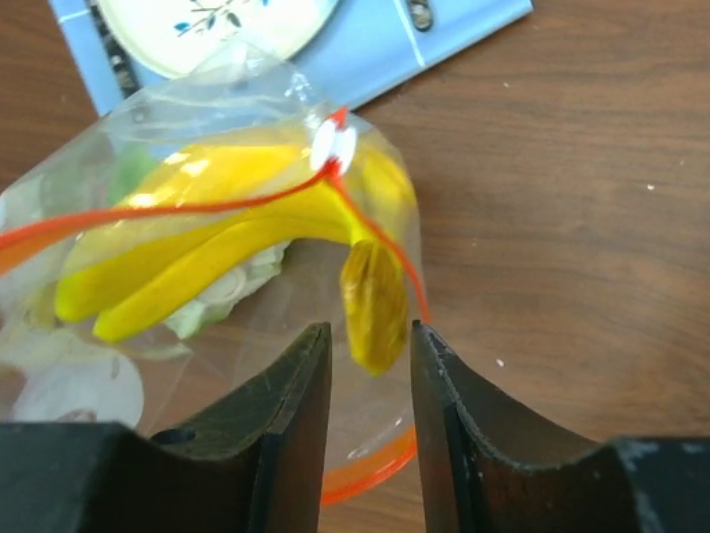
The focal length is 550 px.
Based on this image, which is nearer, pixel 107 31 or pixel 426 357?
pixel 426 357

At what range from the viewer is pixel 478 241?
34.6 centimetres

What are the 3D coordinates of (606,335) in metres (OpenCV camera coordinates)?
(0.154, 0.042, 0.327)

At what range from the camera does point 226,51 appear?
0.370 m

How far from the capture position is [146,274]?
0.849 feet

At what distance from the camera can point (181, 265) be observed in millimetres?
266

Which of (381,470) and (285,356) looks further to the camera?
(381,470)

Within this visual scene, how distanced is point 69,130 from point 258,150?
0.285 meters

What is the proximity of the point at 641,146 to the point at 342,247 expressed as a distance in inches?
7.65

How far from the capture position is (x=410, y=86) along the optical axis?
0.351 m

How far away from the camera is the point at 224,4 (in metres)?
0.374

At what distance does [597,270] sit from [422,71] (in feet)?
0.545

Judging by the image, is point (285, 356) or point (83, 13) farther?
point (83, 13)

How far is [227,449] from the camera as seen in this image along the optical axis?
0.067 metres

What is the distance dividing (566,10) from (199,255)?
0.256 metres

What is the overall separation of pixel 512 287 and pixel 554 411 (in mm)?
83

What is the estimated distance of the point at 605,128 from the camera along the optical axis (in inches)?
12.53

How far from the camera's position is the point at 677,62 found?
0.304 metres

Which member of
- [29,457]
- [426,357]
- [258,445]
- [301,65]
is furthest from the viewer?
[301,65]

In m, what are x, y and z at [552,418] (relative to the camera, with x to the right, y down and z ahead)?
(0.126, 0.097, 0.340)

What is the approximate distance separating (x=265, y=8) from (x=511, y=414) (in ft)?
1.163

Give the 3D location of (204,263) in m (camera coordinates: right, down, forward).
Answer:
(-0.074, -0.001, 0.271)

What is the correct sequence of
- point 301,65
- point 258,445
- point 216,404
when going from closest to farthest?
point 258,445 < point 216,404 < point 301,65
